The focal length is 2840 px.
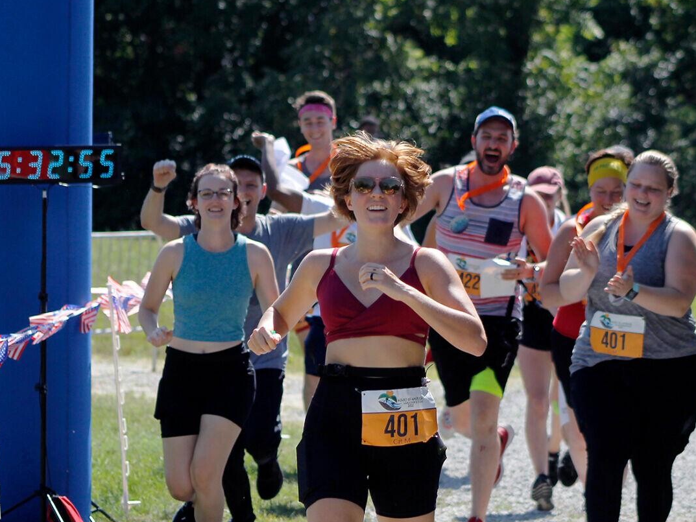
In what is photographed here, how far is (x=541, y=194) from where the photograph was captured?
57.0 feet

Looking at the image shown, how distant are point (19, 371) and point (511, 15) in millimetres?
46496

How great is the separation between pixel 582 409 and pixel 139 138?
50.5m

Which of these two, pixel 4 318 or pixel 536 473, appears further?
pixel 536 473

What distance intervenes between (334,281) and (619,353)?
3753mm

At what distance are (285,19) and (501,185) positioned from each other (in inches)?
1882

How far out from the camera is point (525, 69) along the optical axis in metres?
62.0

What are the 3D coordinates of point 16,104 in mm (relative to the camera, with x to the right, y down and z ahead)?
(-1779, -839, 15278)

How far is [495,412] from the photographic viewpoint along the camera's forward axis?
15.3 meters

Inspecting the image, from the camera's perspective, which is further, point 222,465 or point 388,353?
point 222,465

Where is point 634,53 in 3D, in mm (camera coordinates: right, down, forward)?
(7289, -5277, 72184)

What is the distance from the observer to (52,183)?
14.8 meters

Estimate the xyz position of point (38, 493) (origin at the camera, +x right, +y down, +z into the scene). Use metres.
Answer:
(-1.65, 1.24, 15.18)

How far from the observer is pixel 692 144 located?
68011 millimetres

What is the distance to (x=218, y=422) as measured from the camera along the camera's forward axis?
13421mm

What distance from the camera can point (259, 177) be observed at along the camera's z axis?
15585 millimetres

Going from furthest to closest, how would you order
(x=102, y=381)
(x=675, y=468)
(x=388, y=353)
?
(x=102, y=381) > (x=675, y=468) > (x=388, y=353)

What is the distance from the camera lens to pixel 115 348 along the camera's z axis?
16.8m

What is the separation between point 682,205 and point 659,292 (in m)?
55.2

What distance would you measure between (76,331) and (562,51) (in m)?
47.4

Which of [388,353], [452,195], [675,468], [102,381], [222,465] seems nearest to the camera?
[388,353]

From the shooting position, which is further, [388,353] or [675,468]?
[675,468]

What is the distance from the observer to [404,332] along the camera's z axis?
937 centimetres
